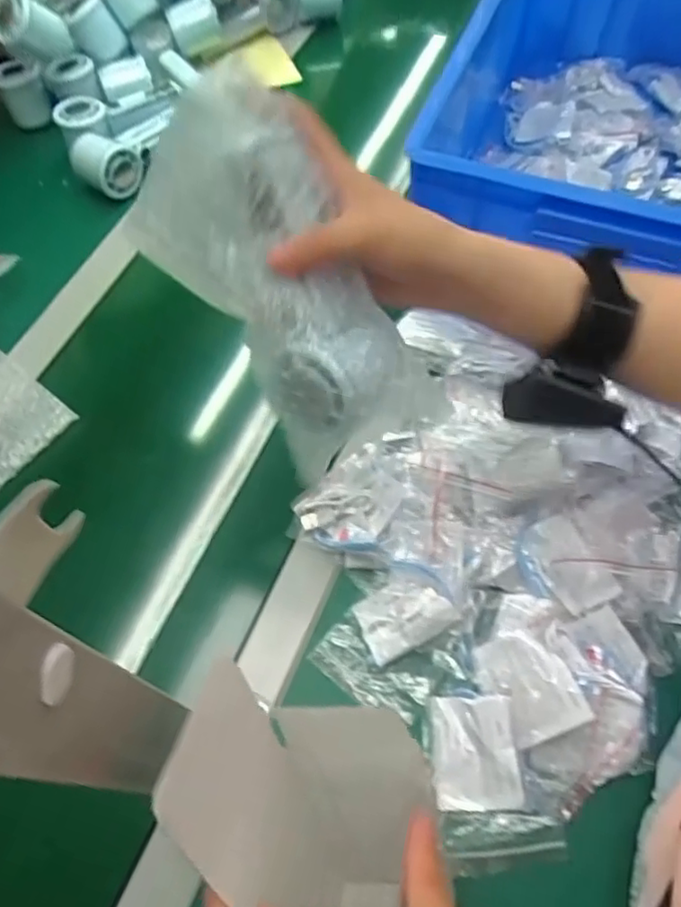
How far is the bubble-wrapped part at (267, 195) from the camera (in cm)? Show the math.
Opposite edges: (183, 91), (389, 427)
Physical size ≈ 20.6 cm
Size in pixels = √((389 − 183)² + (427 − 91)²) = 394 px
Focal length ≈ 640 px
Distance = focal length × physical size ÷ size in pixels = 640 × 20.6 ÷ 394 = 33.5 cm
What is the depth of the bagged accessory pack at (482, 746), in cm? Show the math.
Opposite edges: (478, 696), (478, 812)
Physical size ≈ 7.7 cm
Size in pixels = 812 − 696 = 116 px
Distance = focal length × physical size ÷ size in pixels = 640 × 7.7 ÷ 116 = 42.5 cm
